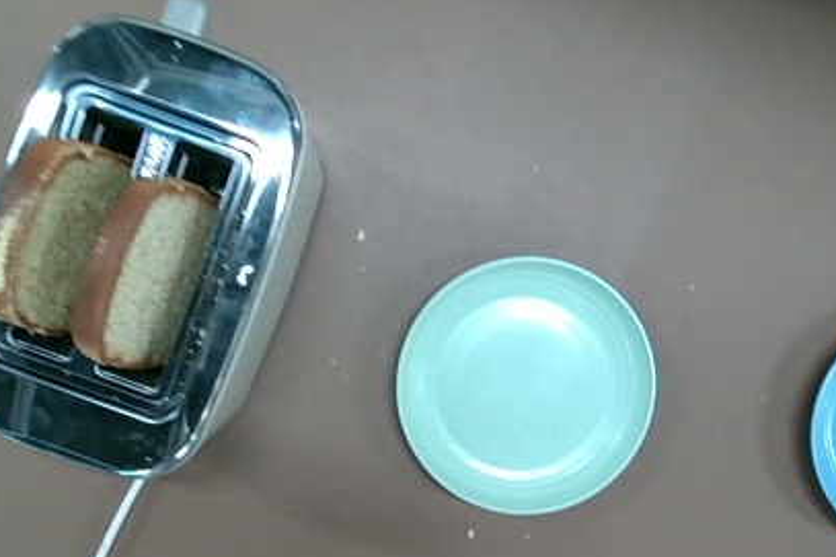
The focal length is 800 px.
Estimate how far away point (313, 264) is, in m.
0.622
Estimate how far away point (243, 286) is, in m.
0.442
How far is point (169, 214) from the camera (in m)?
0.418
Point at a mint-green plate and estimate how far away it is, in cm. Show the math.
Pixel: (526, 377)
Edges: (397, 385), (656, 385)
Size in pixels = 656 - 397 = 259 px
Actual size ~ 19.9 cm
Distance = focal length * actual size / size in pixels = 800 * 19.9 / 259 = 61.5 cm
